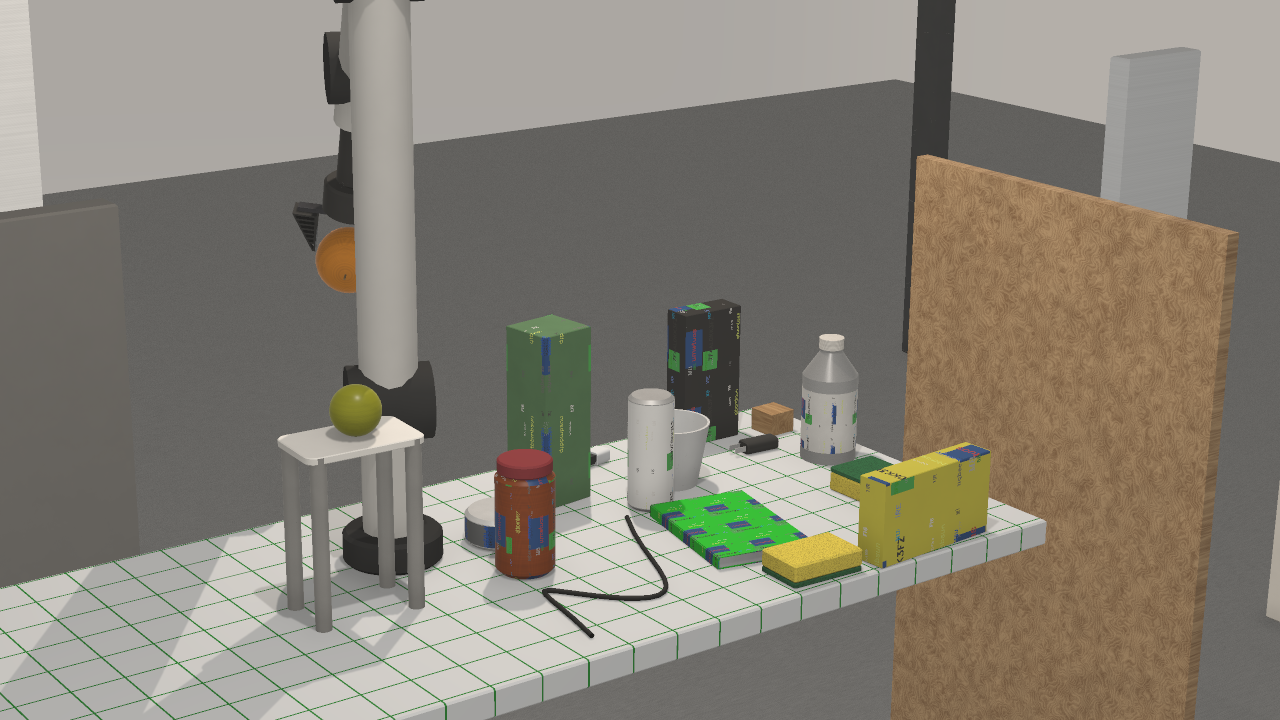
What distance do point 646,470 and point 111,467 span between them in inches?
55.98

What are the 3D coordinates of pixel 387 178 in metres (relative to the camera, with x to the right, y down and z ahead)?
(-0.254, -0.183, 2.227)

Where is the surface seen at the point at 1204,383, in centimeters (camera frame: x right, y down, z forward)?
(67.2, 2.8, 262.9)

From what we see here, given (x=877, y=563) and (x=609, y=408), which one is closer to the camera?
(x=877, y=563)

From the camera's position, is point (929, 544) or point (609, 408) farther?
point (609, 408)

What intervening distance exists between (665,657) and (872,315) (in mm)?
3442

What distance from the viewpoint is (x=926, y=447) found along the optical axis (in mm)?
3046

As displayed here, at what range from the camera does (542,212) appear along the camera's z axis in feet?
21.637

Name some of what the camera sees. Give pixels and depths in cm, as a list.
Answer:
- bottle (829,405): 265.1 cm
- block (772,419): 276.7 cm

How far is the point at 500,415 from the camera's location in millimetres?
4808

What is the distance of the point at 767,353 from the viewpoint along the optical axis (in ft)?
17.255

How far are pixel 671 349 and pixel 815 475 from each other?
240 millimetres

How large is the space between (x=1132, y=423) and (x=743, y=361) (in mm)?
2493

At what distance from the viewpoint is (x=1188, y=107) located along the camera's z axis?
500.0cm

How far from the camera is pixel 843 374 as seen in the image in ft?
8.688

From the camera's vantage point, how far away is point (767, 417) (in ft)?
9.093

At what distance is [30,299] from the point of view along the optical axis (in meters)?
3.466

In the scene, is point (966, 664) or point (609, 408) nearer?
point (966, 664)
